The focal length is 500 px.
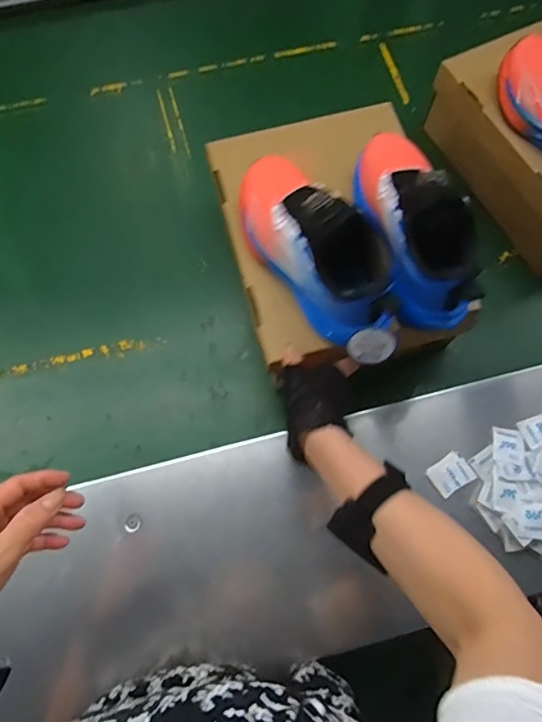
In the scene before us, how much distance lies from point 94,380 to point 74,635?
288 mm

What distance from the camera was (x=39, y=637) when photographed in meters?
0.500

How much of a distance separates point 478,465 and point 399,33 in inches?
28.51

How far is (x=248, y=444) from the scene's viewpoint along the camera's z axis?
22.60 inches

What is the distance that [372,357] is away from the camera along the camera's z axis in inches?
19.88

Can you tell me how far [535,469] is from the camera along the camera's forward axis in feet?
1.805

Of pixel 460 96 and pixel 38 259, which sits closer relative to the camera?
pixel 460 96

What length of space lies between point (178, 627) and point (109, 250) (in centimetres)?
53.9

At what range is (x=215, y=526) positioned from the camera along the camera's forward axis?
55.5cm

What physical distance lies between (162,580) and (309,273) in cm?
36.1

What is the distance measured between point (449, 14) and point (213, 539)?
946 millimetres

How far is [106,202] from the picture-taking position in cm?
78.6

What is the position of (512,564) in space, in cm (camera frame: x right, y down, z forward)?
(27.7, 23.3, 56.8)

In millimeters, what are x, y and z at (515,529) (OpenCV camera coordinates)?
(262, 181, 534)

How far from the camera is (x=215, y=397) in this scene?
631 millimetres

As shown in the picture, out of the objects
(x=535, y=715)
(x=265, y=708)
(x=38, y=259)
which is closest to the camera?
(x=535, y=715)

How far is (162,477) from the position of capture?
0.567 m

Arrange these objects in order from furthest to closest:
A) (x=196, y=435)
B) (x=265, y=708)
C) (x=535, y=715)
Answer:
(x=196, y=435) > (x=265, y=708) > (x=535, y=715)

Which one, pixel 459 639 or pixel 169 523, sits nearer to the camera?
pixel 459 639

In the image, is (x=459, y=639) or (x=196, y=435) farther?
(x=196, y=435)

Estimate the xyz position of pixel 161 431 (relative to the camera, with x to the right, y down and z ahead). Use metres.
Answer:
(-0.137, 0.089, 0.621)

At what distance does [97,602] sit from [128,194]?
23.10 inches

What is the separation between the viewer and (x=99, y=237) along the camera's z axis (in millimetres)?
774
